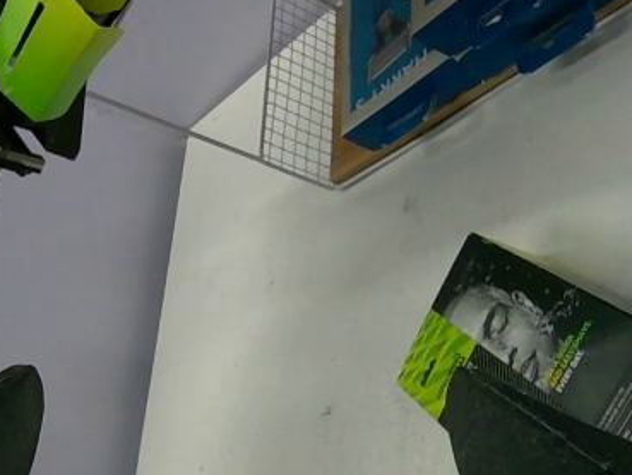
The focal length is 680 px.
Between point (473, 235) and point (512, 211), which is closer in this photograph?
point (473, 235)

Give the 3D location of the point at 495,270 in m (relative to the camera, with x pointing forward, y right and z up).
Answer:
(0.356, 0.091, -0.017)

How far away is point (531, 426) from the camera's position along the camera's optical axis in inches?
4.10

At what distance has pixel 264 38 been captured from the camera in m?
0.78

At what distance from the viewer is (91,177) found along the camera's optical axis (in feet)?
3.04

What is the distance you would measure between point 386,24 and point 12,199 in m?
0.57

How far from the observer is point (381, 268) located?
52.5cm

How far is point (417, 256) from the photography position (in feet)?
1.62

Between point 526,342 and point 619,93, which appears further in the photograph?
point 619,93

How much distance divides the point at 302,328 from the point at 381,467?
0.16 meters

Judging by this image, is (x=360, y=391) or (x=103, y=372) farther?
(x=103, y=372)

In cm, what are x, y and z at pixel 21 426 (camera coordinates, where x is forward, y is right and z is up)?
(12.8, -5.9, -3.8)

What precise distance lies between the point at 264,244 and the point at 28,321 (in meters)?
0.36

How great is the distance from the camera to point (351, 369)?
20.51 inches

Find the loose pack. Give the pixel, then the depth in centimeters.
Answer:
(591, 362), 29.7 centimeters

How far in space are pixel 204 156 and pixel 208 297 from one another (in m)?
0.22

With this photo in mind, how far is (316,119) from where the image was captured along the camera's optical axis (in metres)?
0.68

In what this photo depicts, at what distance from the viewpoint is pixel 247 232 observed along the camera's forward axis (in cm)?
73.5
